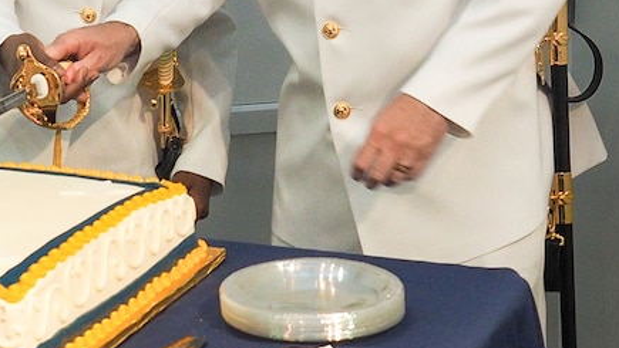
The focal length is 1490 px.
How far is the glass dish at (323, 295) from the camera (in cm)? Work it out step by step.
Endpoints: (219, 299), (404, 299)
Actual size ~ 19.0 cm
Apparent size = 404 - 219 = 185 px
Distance from the camera = focal length * actual size / apparent size = 1490 * 19.0 / 185 = 153.0 cm
